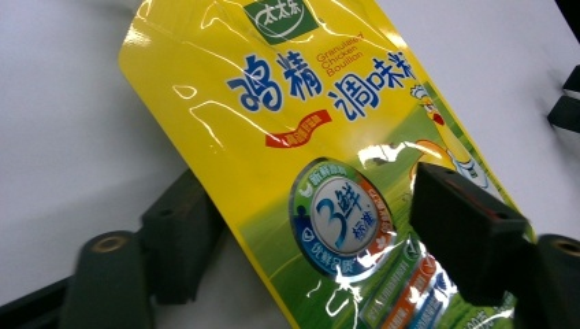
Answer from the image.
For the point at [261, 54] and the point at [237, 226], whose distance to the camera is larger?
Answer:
point at [261, 54]
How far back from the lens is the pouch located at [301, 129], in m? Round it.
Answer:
0.11
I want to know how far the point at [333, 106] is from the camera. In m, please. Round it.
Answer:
0.13
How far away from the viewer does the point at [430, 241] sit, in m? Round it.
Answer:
0.09
